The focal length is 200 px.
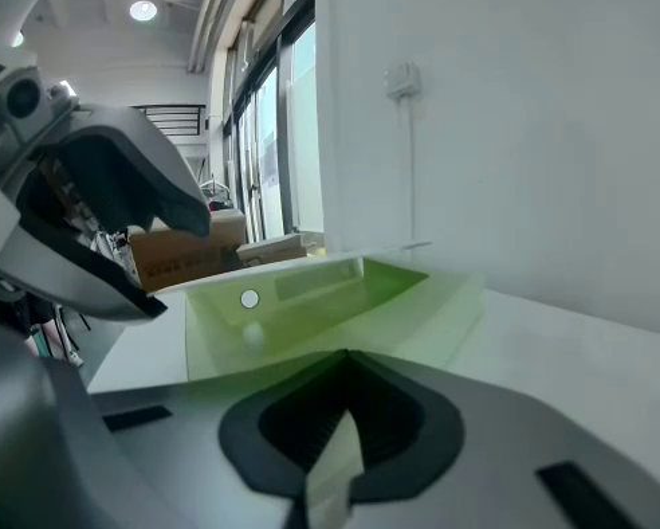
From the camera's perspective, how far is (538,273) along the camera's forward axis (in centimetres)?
27.3

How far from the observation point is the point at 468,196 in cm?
35.7

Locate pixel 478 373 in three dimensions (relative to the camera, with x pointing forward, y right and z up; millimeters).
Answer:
(154, 139, -109)

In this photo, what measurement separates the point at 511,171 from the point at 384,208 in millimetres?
335

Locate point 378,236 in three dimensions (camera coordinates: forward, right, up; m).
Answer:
(0.588, 0.146, 0.082)

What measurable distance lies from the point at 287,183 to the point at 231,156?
227.0 centimetres

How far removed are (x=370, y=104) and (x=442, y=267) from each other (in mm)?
511

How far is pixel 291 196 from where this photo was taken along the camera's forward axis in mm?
1613

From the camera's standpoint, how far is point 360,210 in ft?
2.045

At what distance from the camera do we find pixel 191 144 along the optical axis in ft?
11.407

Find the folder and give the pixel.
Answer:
(307, 301)

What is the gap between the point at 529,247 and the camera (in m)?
0.281

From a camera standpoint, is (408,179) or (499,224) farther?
(408,179)

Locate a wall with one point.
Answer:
[565, 109]

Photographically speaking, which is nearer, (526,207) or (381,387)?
(381,387)

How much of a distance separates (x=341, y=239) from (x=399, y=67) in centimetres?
56.1

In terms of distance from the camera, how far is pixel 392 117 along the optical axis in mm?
448

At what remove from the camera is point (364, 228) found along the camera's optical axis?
2.058ft
